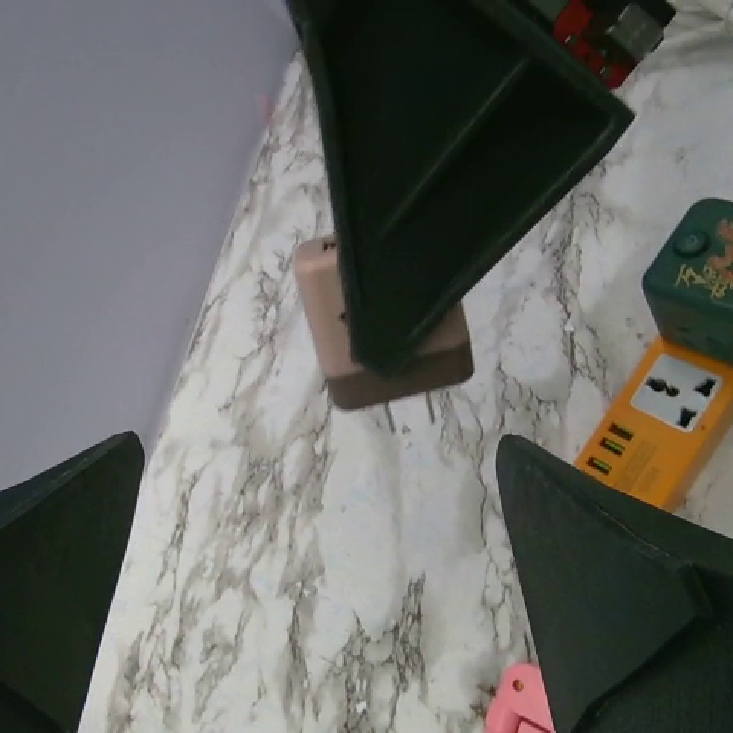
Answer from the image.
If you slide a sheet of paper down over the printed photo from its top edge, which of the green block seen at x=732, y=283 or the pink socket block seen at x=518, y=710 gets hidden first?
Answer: the green block
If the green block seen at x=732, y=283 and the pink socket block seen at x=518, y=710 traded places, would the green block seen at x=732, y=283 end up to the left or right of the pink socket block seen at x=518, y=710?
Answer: left
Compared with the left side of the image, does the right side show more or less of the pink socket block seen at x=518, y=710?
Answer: more
